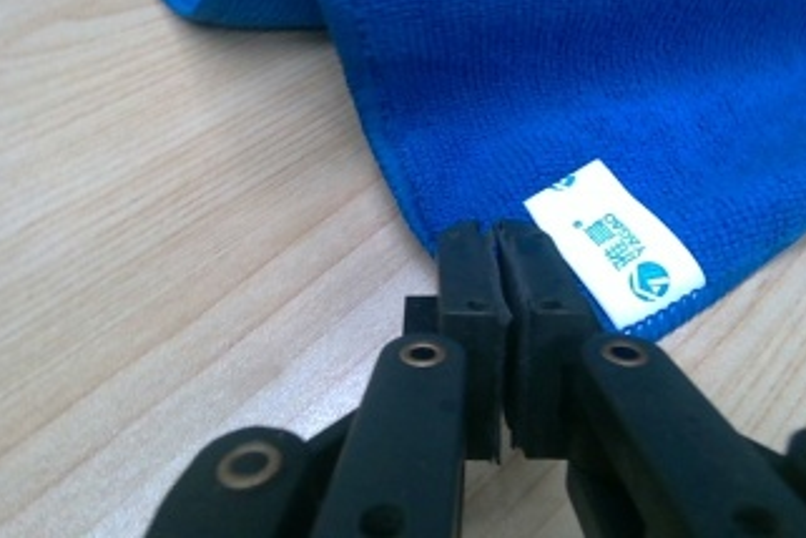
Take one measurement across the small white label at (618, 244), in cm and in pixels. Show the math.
Actual size: about 3.4 cm
Opposite edges: (566, 177), (667, 308)
Size in the image = sqrt((667 - 566)^2 + (308 - 177)^2) = 165 px
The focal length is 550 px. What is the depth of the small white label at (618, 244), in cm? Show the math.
Distance = focal length * actual size / size in the image = 550 * 3.4 / 165 = 11.3 cm
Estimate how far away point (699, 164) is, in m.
0.113
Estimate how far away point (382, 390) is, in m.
0.065
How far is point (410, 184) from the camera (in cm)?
11.1
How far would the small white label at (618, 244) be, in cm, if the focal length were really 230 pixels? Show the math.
Distance = focal length * actual size / size in the image = 230 * 3.4 / 165 = 4.7 cm
